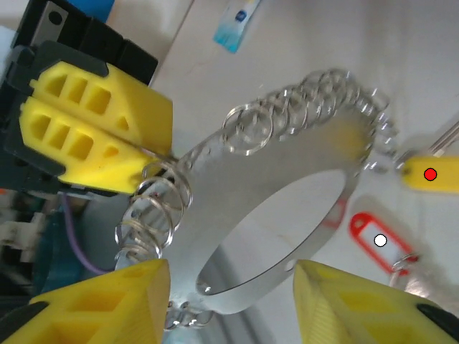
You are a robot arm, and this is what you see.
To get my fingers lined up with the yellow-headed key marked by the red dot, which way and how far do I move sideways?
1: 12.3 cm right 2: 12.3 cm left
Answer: 1: 12.3 cm right
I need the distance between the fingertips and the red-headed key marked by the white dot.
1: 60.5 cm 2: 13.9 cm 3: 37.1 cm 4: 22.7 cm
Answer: 2: 13.9 cm
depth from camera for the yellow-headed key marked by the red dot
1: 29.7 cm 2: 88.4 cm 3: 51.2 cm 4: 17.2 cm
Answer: 4: 17.2 cm
